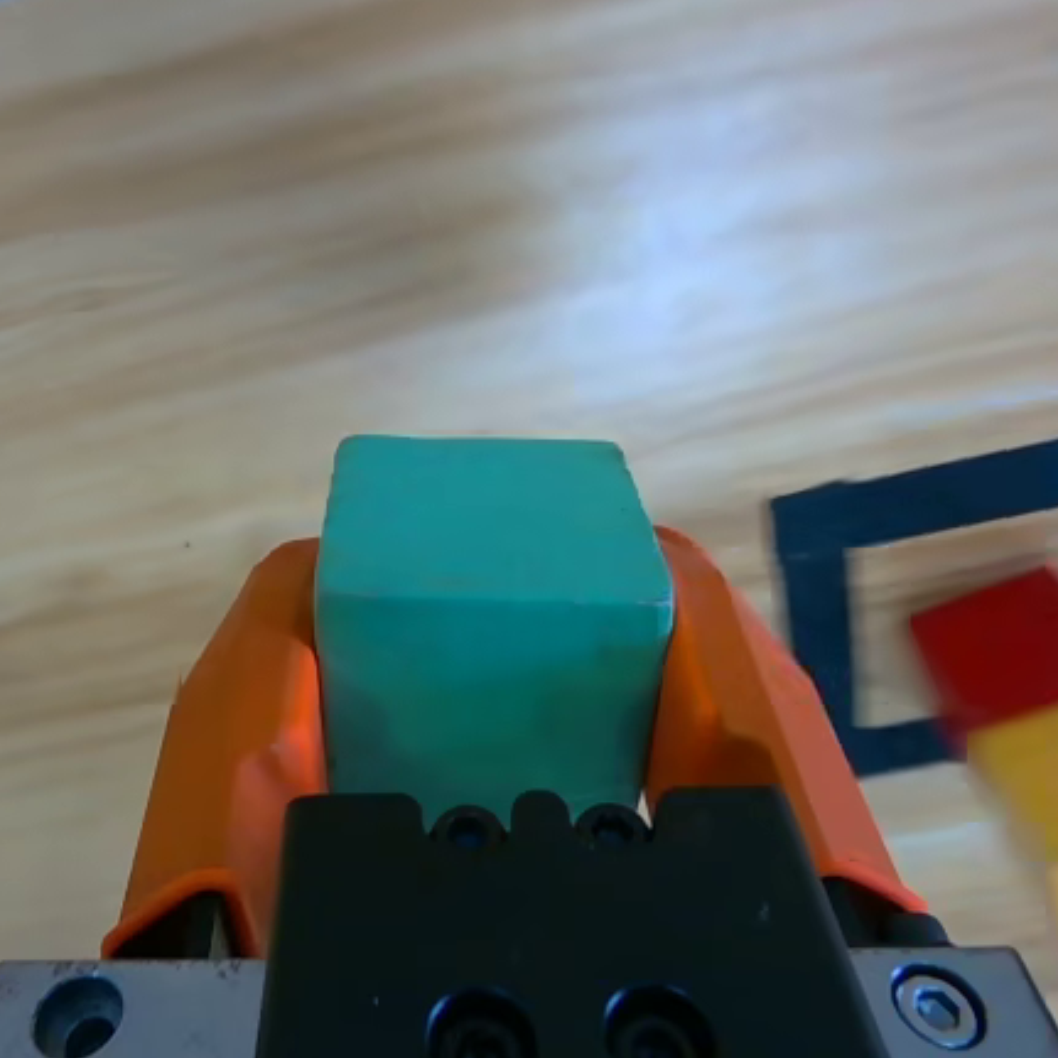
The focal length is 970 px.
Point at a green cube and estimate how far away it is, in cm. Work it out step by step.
Location: (492, 587)
Edge pixels: (317, 629), (671, 629)
Span in pixels = 671 − 317 = 354 px
True span ≈ 4.0 cm
Distance = focal length × true span ÷ span in pixels = 970 × 4.0 ÷ 354 = 11.0 cm
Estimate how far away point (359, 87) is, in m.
0.198
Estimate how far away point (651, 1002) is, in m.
0.065
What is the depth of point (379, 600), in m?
0.109
